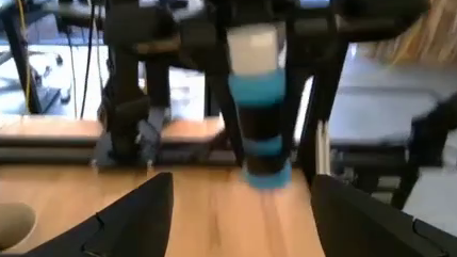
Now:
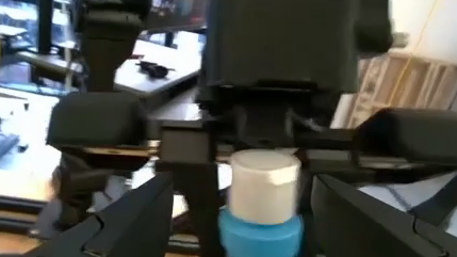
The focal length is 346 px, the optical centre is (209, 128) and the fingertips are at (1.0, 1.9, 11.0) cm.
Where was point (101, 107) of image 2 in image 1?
[136, 13]
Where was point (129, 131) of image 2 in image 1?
[159, 26]
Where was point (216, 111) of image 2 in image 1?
[215, 2]
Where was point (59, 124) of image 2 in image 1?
[109, 32]
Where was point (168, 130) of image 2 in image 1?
[185, 21]
